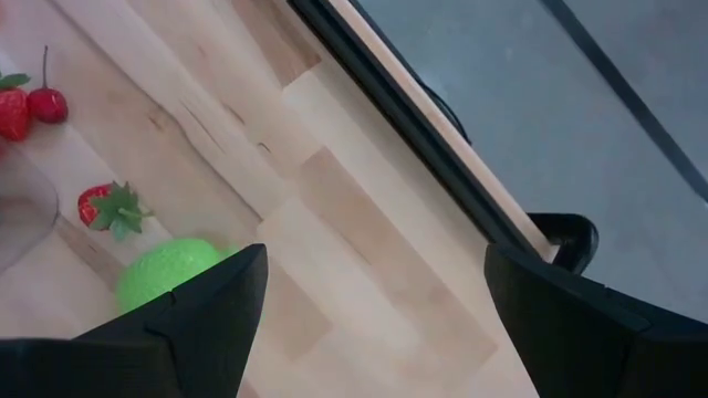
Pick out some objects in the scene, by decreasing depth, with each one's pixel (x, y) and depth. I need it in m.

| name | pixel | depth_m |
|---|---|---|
| red strawberry | [48, 105] | 0.238 |
| red strawberry | [113, 207] | 0.233 |
| green fruit | [162, 269] | 0.219 |

